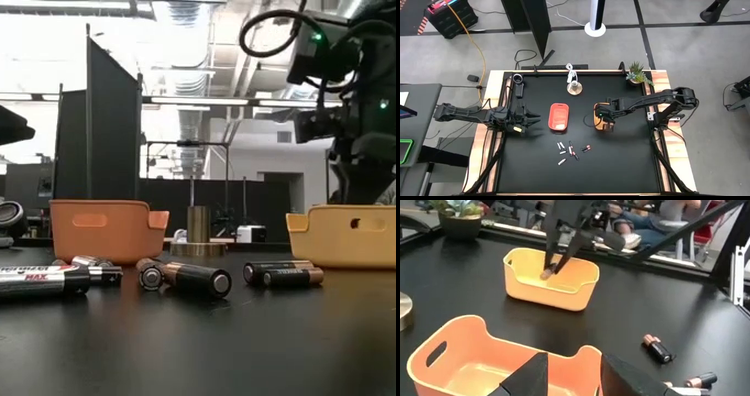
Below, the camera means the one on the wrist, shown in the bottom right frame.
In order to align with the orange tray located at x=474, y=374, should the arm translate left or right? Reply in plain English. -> From the hand's current position, the orange tray located at x=474, y=374 is to the left.
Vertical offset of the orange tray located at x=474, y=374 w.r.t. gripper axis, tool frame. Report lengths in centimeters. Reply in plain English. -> Seen from the wrist camera, the orange tray located at x=474, y=374 sits off the gripper axis vertically, at 9.4 cm down.
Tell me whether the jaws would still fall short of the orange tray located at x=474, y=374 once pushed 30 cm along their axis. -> Nope
